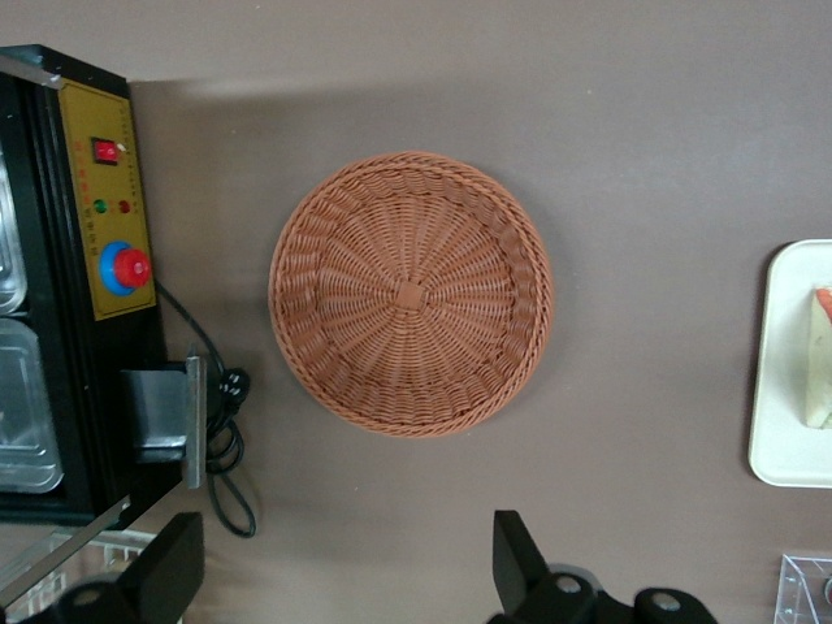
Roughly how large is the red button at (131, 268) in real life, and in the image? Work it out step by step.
True size ≈ 4.1 cm
Opposite edges: (131, 248), (131, 287)
Size in the image = 287 - 248 = 39 px
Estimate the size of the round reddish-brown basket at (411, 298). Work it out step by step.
True size ≈ 29.0 cm
Opposite edges: (411, 152), (411, 436)
Size in the image = 436 - 152 = 284 px
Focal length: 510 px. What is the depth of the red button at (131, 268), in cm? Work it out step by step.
Depth = focal length × true size / size in the image = 510 × 4.1 / 39 = 53.6 cm
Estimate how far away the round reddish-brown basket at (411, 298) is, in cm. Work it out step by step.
Depth = focal length × true size / size in the image = 510 × 29.0 / 284 = 52.1 cm
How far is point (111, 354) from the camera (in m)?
0.521
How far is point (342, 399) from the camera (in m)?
0.555
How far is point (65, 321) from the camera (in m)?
0.476
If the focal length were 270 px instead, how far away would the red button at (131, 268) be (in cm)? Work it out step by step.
Depth = focal length × true size / size in the image = 270 × 4.1 / 39 = 28.4 cm
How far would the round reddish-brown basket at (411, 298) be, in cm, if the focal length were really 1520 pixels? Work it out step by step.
Depth = focal length × true size / size in the image = 1520 × 29.0 / 284 = 155.2 cm
